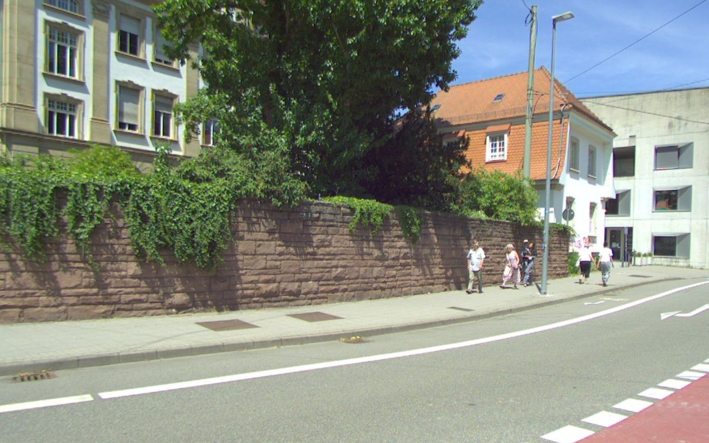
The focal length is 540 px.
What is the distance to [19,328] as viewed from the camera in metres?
8.47

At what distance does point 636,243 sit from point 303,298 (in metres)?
40.6

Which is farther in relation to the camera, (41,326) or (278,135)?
(278,135)

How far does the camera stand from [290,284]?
12.2 m

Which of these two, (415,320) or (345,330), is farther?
(415,320)

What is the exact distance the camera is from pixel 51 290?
9.23 metres

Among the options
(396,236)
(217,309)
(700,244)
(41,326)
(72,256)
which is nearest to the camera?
(41,326)

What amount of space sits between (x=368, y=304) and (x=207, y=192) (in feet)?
15.4

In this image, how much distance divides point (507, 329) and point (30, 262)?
876cm

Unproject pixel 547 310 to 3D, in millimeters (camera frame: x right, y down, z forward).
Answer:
(4922, 2193, 13665)

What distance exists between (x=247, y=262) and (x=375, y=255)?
12.9 ft

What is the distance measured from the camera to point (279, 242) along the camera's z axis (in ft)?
39.3

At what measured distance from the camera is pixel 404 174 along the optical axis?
64.1ft

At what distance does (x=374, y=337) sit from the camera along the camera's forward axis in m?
9.54

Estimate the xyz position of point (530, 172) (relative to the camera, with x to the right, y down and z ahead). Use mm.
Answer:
(7969, -2134, 24592)

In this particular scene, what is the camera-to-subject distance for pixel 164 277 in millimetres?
10304

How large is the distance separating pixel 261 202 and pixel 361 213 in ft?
9.88

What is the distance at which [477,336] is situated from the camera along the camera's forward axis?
31.9ft

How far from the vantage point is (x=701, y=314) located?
1299 cm

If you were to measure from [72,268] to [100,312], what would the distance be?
908 mm

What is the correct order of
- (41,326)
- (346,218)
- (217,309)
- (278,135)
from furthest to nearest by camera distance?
(278,135) > (346,218) > (217,309) > (41,326)

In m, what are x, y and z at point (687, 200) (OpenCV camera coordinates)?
(26.19, -1.54, 42.77)

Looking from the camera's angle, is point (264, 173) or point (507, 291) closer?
point (264, 173)
